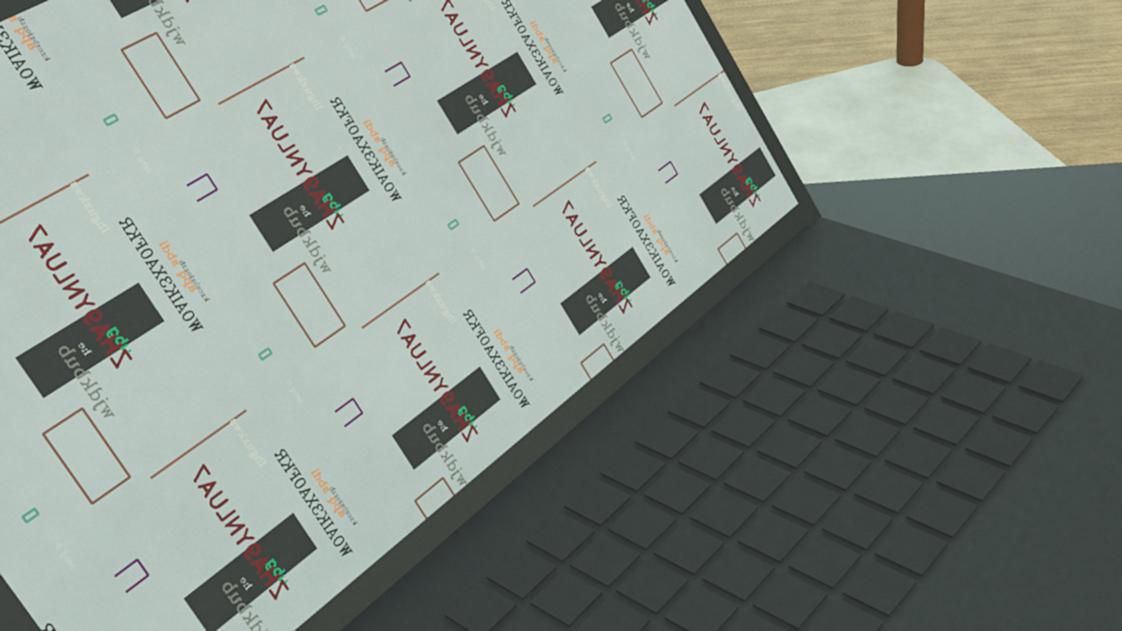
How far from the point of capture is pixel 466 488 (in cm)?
45.8

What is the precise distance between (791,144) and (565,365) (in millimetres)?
896

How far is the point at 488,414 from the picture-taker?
18.37 inches

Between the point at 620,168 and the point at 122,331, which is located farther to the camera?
the point at 620,168

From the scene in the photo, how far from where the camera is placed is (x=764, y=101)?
1413 millimetres

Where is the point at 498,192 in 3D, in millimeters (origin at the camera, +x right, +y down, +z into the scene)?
(-22, -44, 484)

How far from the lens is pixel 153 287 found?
40.8cm

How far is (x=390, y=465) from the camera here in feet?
1.452

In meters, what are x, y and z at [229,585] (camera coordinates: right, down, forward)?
(-0.099, 0.081, 0.406)

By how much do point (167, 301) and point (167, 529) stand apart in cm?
6.8

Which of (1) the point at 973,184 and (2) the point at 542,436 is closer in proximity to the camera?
(2) the point at 542,436

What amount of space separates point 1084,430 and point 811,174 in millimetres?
854

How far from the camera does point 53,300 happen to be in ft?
1.283

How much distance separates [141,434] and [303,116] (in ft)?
0.385

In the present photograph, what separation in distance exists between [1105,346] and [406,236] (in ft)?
0.820

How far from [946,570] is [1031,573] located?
0.080 ft

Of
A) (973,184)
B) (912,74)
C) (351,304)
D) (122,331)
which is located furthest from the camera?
(912,74)

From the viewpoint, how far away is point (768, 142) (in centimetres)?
56.6

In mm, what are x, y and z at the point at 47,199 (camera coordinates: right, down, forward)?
(-149, -34, 395)

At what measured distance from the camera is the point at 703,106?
21.56 inches

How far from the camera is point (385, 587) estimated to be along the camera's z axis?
0.435 meters

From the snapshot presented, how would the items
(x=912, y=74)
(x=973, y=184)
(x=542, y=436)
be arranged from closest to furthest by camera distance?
(x=542, y=436), (x=973, y=184), (x=912, y=74)
